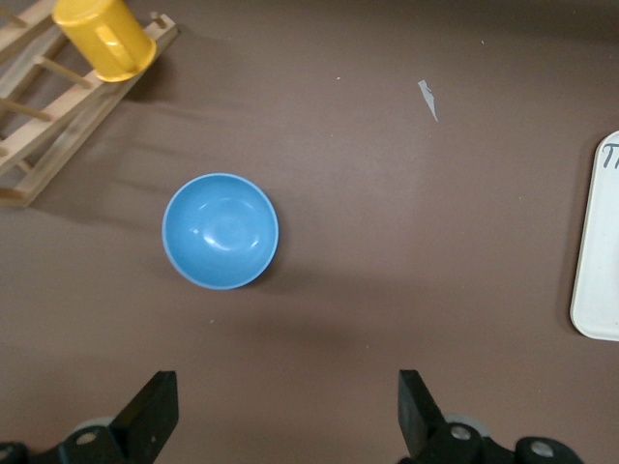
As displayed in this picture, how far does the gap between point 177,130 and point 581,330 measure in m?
0.579

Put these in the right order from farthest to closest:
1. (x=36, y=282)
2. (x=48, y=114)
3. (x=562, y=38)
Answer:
(x=36, y=282) → (x=562, y=38) → (x=48, y=114)

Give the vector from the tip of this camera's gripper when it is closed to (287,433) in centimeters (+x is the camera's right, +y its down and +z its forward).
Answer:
(-2.3, 20.2, 33.4)

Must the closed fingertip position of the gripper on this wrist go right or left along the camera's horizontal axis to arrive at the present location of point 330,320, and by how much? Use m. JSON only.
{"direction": "right", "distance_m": 0.033}

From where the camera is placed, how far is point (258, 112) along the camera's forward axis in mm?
474

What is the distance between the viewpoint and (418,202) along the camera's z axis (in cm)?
47.6

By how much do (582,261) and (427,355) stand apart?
0.757 ft

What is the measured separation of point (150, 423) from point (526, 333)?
19.43 inches

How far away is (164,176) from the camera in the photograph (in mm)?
481

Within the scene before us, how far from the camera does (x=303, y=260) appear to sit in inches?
19.06

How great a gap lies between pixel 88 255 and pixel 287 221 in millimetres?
267

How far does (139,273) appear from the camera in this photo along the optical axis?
49.0cm

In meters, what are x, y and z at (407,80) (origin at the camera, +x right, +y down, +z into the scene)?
(0.119, -0.195, 0.467)

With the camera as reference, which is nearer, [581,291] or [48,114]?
[48,114]

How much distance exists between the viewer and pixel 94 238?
0.488 meters

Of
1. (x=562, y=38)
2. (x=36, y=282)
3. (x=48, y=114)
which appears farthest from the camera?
(x=36, y=282)

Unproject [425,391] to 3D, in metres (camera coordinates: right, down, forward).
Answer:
(0.039, 0.054, 0.130)

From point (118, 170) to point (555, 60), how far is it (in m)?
0.570

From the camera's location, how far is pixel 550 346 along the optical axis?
48.4 centimetres

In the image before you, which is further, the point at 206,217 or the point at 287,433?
the point at 287,433

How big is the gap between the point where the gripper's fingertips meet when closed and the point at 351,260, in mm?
326

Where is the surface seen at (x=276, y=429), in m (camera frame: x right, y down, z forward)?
(-0.049, 0.259, 0.498)

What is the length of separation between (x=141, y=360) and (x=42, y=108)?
35.3cm

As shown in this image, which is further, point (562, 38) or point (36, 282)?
point (36, 282)

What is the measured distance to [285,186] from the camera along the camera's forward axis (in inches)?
18.85

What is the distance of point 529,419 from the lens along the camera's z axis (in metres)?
0.491

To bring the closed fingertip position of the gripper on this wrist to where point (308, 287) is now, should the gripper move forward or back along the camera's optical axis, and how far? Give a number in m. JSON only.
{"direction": "forward", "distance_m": 0.322}
